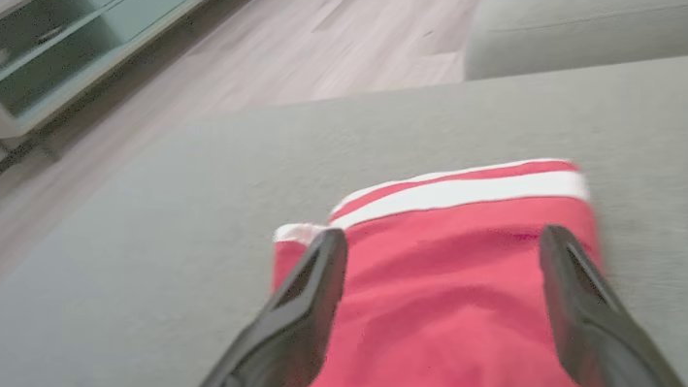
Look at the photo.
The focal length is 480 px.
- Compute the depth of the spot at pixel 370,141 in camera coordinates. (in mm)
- The camera is 401 millimetres from the spot at pixel 370,141.
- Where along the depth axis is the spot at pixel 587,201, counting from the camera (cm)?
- The camera is 21.0 centimetres from the spot at pixel 587,201.
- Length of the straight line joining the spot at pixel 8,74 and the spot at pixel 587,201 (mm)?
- They're about 2221 millimetres apart.
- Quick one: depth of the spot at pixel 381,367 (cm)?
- I'd estimate 19.6 centimetres.
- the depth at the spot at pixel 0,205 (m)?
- Close to 1.956 metres.
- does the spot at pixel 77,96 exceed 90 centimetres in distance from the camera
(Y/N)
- Y
